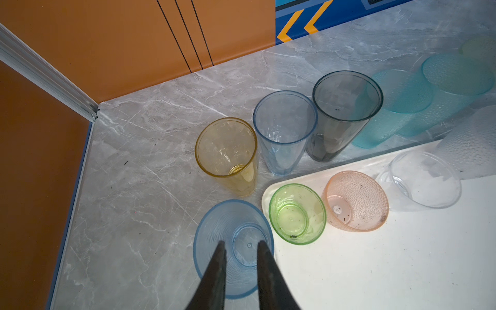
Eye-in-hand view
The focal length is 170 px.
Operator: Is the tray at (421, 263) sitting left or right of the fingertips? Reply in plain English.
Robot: I'd say right.
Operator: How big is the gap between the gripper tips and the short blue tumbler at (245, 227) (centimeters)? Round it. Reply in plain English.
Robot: Roughly 23 centimeters.
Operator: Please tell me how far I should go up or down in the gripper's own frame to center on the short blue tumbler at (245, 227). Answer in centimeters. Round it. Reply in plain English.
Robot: Shift 16 centimeters down.
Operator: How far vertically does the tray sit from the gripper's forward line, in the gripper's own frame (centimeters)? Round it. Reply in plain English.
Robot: Nudge it 15 centimeters down.
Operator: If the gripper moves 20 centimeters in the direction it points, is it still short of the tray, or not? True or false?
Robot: False.
